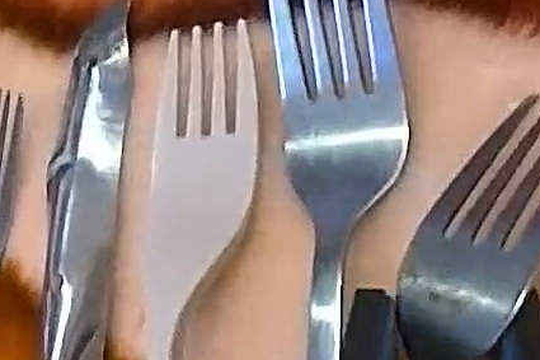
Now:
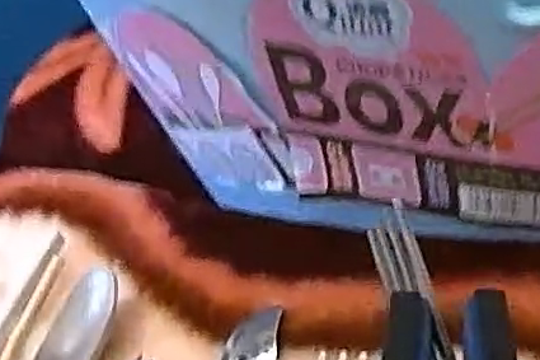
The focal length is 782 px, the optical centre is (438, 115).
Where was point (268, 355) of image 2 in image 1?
[120, 53]
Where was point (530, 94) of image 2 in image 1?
out of view
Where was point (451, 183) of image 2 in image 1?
out of view
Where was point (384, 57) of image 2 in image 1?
out of view
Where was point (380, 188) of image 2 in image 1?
out of view
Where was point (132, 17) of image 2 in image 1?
out of view
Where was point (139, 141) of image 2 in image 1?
out of view
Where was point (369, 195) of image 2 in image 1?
out of view
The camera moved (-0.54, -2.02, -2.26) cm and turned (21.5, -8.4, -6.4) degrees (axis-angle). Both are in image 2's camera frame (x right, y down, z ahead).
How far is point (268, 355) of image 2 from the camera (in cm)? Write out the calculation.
Match in image 1: (120, 53)
Lens distortion: too large to triangulate
Depth ≈ 20.3 cm
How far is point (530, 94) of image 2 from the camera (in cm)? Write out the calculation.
Match in image 1: out of view, so can't triangulate
Depth ≈ 17.6 cm
